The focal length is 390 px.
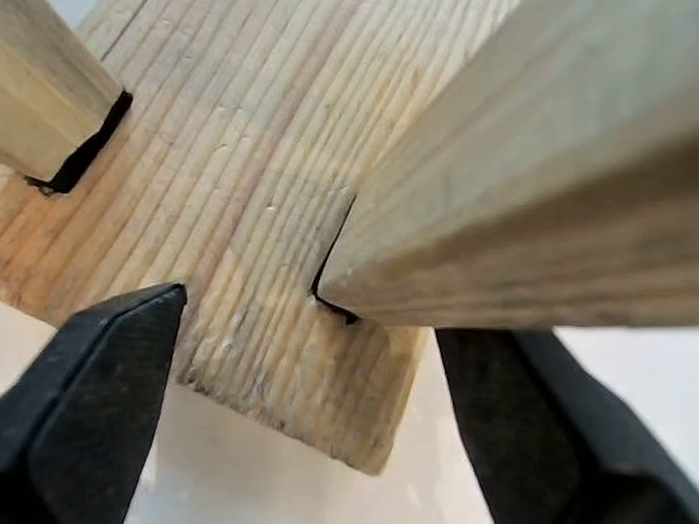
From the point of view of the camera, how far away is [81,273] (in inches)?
3.83

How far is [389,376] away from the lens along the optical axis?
0.107 meters

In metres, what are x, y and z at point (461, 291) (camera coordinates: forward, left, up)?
(0.058, -0.016, -0.004)

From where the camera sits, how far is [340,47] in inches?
5.01

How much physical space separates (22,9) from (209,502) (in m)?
0.134

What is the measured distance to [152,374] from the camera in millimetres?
82

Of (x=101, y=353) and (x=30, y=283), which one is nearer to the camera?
(x=101, y=353)

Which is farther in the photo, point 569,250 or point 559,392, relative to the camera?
point 559,392

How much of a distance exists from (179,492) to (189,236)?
80 mm

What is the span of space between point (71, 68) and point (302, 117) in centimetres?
5.9

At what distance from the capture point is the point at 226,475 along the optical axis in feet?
0.397

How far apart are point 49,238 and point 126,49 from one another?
0.197 ft

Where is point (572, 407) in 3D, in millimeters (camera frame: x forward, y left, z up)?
(58, -31, -20)

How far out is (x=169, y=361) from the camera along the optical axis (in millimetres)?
92

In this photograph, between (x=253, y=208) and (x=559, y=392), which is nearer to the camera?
(x=559, y=392)

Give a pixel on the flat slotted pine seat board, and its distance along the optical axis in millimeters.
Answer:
(236, 130), 114 millimeters

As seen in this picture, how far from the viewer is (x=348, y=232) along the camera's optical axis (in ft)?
0.325

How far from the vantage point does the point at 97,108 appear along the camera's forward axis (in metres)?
0.096
